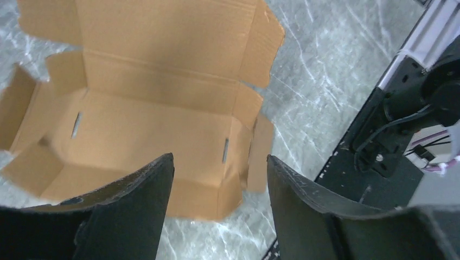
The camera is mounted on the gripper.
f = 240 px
(1) fingertips to the box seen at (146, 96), forward component along the approach axis only (cm)? Just the number.
Solution: 13.1
(2) Sideways, where's the box compared to the fingertips (cm)?
Solution: 9.6 to the left
